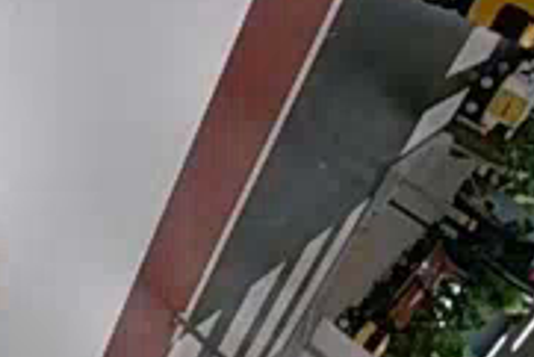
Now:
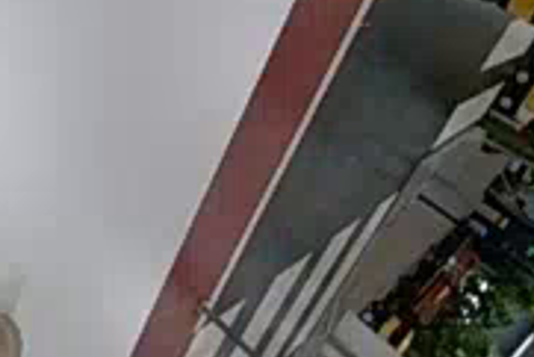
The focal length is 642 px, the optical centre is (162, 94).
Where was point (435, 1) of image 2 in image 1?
[398, 10]
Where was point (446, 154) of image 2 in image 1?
[415, 160]
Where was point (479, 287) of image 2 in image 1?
[452, 290]
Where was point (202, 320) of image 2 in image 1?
[178, 331]
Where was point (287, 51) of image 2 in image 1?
[255, 62]
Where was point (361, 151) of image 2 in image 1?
[331, 159]
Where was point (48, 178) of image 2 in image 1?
[12, 191]
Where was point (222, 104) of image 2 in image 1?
[179, 117]
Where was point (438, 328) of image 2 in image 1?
[413, 332]
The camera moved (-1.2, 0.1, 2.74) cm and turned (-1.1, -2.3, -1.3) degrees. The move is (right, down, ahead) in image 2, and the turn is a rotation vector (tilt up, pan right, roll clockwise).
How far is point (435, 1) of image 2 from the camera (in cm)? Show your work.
Match in image 1: (398, 10)
Lens distortion: small
With the camera's turn undone = (398, 10) rotated by (1.1, 2.3, 1.3) degrees = (430, 2)
Disparity in x = 430 - 435 = -5 px, too small to triangulate
Depth by eye ≈ 364.5 cm
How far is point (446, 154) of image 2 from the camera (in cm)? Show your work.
Match in image 1: (415, 160)
Lens distortion: small
With the camera's turn undone = (415, 160) rotated by (1.1, 2.3, 1.3) degrees = (443, 155)
Disparity in x = 443 - 446 = -3 px, too small to triangulate
Depth by eye ≈ 649.7 cm
